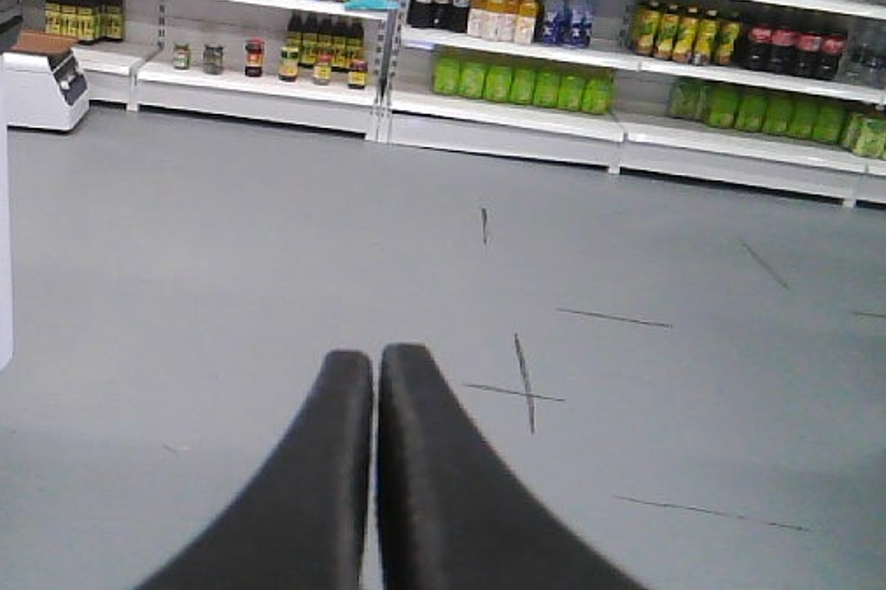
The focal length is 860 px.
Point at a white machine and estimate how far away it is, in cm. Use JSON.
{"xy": [44, 84], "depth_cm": 284.2}
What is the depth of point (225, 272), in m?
2.13
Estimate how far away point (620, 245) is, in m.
2.62
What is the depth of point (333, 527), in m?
0.09
